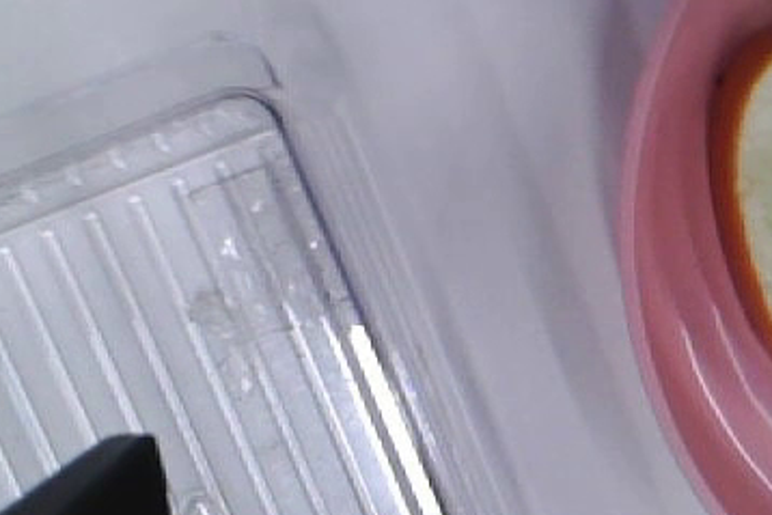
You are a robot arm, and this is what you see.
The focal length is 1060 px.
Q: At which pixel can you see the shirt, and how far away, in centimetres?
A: Not in this picture.
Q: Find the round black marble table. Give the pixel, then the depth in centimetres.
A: Not visible.
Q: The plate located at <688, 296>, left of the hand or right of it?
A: Right.
